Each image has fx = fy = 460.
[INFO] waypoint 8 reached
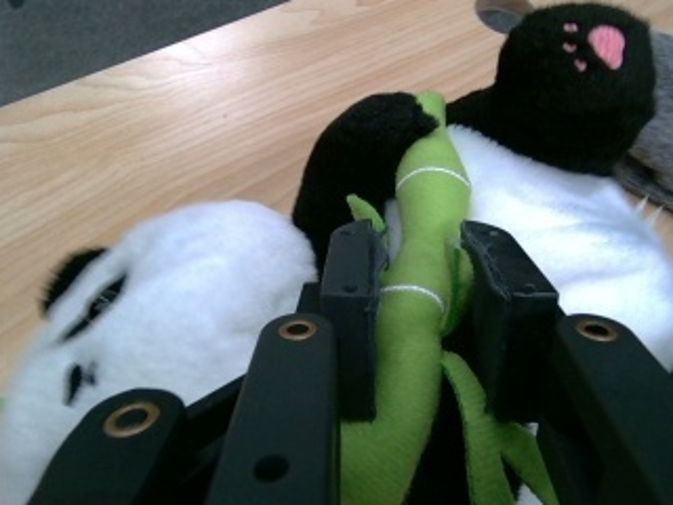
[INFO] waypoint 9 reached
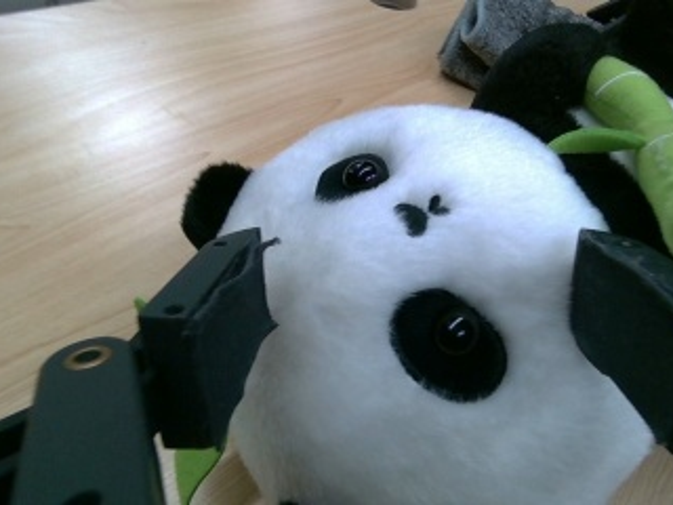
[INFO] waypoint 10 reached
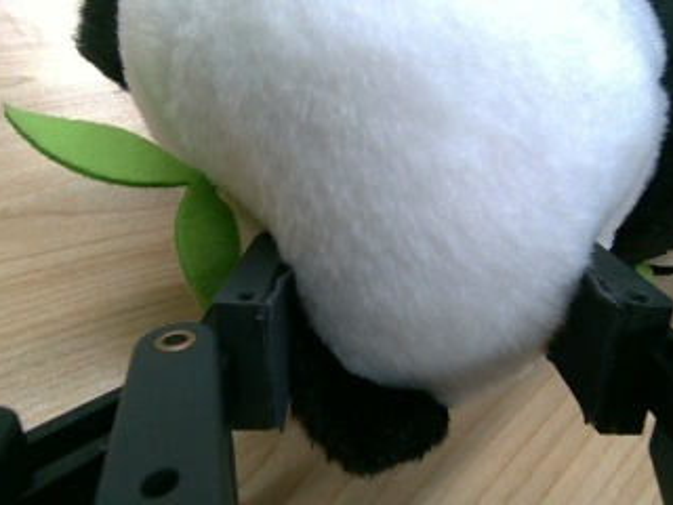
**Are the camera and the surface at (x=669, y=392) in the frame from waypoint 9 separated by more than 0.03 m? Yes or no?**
Yes.

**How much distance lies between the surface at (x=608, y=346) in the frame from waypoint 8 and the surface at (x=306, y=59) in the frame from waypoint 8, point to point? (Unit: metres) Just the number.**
0.277

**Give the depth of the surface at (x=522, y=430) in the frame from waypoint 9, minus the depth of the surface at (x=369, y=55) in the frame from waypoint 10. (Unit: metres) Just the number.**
0.024

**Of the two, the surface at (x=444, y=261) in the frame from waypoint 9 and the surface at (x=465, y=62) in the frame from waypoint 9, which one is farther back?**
surface at (x=465, y=62) in the frame from waypoint 9

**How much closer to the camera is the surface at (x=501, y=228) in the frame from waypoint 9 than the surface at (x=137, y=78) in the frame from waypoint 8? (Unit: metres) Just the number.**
0.177

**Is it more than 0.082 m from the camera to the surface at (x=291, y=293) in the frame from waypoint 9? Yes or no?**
Yes.

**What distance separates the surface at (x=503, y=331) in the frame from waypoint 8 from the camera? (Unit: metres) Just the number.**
0.075

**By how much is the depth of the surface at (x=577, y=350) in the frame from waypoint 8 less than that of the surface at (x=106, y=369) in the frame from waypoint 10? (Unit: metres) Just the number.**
0.056

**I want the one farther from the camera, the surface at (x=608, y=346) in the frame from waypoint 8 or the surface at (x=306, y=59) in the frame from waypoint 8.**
surface at (x=306, y=59) in the frame from waypoint 8

